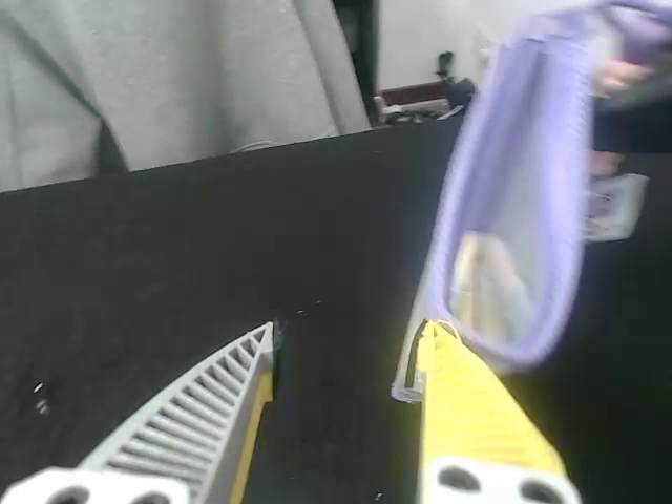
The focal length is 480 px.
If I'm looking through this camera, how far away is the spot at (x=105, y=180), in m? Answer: About 0.543 m.
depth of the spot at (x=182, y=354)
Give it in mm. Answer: 367 mm.
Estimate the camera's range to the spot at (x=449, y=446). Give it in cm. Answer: 8.6 cm or so.
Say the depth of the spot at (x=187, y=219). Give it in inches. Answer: The camera is 18.8 in from the spot at (x=187, y=219).
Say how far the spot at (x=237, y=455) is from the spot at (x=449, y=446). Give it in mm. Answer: Straight line: 40 mm.
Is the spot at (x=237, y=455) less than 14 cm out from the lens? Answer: Yes.
